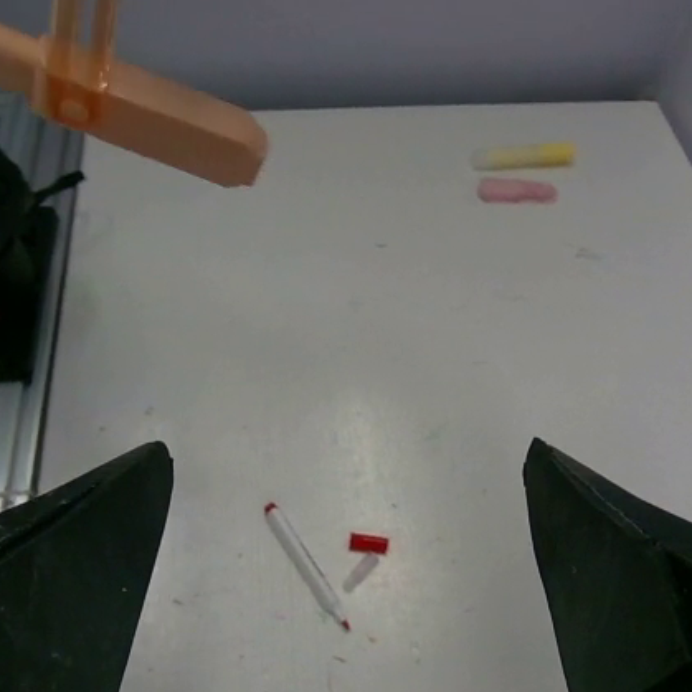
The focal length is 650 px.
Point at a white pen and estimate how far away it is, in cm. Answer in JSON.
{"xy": [283, 530], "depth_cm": 50.4}
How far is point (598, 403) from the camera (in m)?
0.587
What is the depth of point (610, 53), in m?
0.800
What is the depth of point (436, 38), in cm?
75.7
